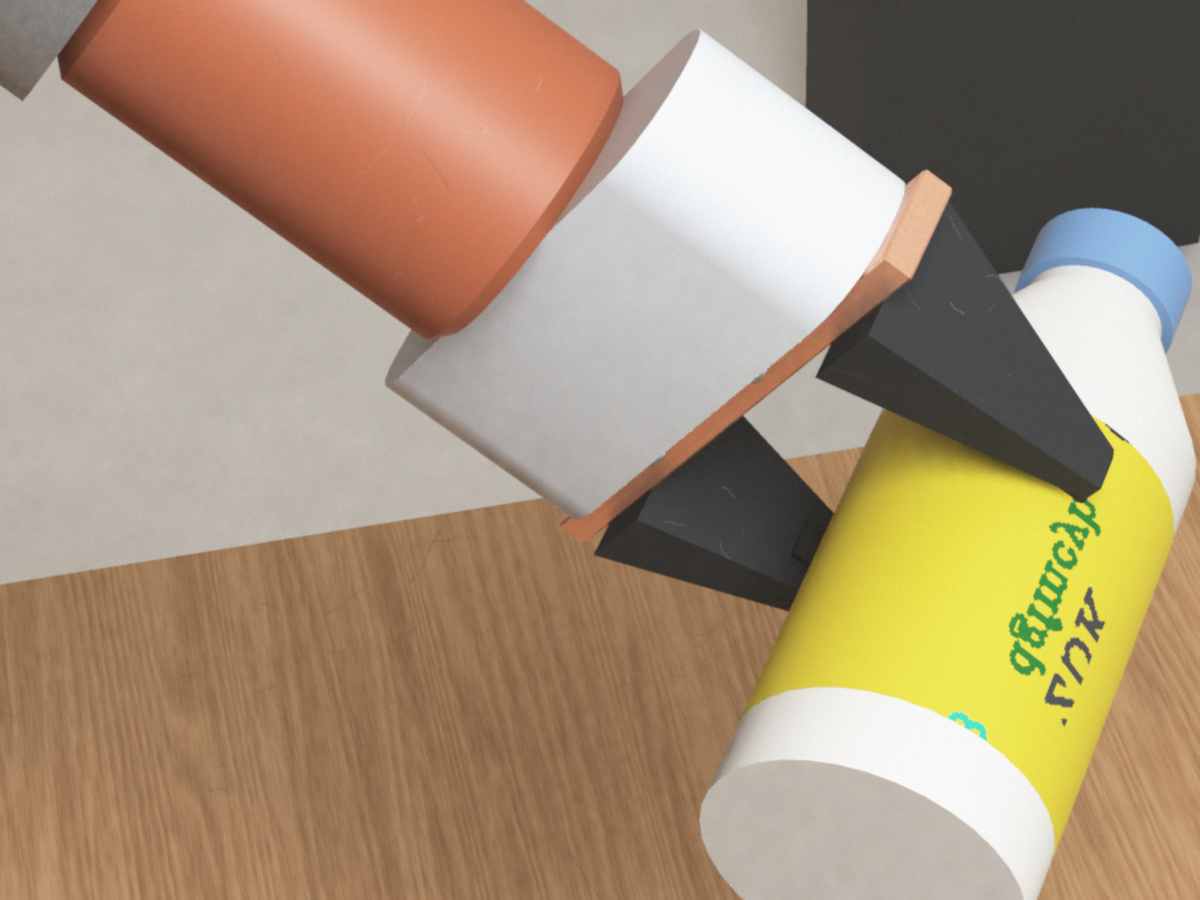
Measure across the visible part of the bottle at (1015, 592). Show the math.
True size ~ 5.5 cm
Edges: (835, 511), (1133, 645)
Size in the image = sqrt((1133 - 835)**2 + (645 - 511)**2) = 327 px
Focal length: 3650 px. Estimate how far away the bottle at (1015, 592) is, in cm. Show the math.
Depth = focal length * true size / size in the image = 3650 * 5.5 / 327 = 61.4 cm
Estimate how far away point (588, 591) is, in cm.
89.0
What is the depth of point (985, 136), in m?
2.001
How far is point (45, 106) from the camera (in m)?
2.217
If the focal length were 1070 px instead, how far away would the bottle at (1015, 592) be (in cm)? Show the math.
Depth = focal length * true size / size in the image = 1070 * 5.5 / 327 = 18.0 cm
